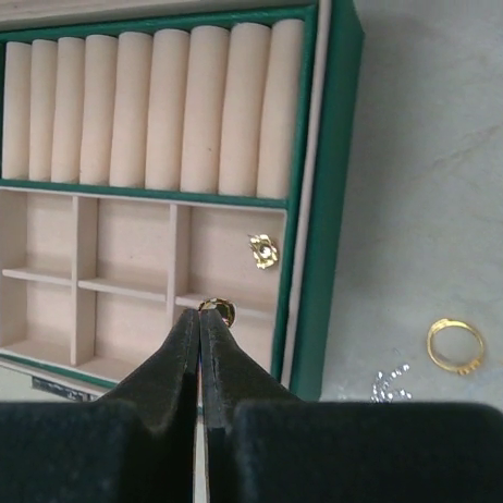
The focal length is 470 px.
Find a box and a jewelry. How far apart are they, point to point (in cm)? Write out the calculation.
Box: at (123, 130), depth ~ 19.6 cm
Jewelry: at (459, 369), depth ~ 20.2 cm
Gap in the image plane ~ 17.5 cm
Depth gap = 20.2 - 19.6 = 0.6 cm
Straight-line distance = sqrt(gap in the image plane**2 + depth gap**2) = sqrt(17.5**2 + 0.6**2) = 17.5 cm
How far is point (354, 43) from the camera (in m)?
0.18
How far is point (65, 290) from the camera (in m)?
0.23
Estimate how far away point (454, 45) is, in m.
0.19
